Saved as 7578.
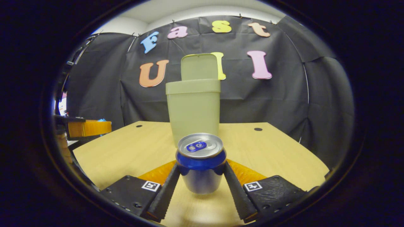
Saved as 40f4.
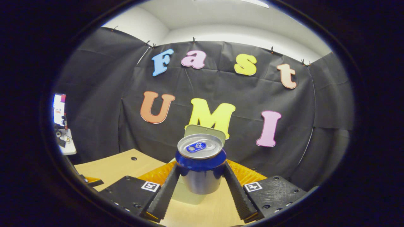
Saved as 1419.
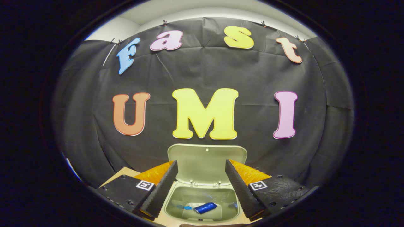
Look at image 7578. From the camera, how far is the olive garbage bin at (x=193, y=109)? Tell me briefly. Approximately 13.3 inches.
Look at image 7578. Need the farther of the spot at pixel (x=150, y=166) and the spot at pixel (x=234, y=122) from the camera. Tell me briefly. The spot at pixel (x=234, y=122) sits farther back.
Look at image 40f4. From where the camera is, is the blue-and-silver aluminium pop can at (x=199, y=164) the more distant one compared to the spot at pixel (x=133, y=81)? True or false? False.
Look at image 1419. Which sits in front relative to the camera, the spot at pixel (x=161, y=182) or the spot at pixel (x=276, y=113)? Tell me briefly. The spot at pixel (x=161, y=182) is nearer the lens.
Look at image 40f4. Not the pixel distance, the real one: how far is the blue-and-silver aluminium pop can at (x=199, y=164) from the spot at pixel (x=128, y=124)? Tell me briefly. roughly 40.2 inches
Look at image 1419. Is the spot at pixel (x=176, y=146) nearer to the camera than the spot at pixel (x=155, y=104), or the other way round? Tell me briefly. the spot at pixel (x=176, y=146)
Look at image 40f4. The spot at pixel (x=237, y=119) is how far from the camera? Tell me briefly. That's 28.0 inches.
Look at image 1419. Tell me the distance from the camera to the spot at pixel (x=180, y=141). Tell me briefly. Close to 21.1 inches.
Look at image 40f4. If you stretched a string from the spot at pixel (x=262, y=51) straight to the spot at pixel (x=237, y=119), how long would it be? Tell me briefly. Estimated: 30.5 inches.
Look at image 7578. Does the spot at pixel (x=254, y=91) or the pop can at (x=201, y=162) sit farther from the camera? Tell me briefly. That's the spot at pixel (x=254, y=91).
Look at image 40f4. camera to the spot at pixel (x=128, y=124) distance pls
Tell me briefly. The depth is 31.4 inches.
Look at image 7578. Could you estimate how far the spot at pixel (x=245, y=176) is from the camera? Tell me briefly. Roughly 3.2 inches from the viewpoint.
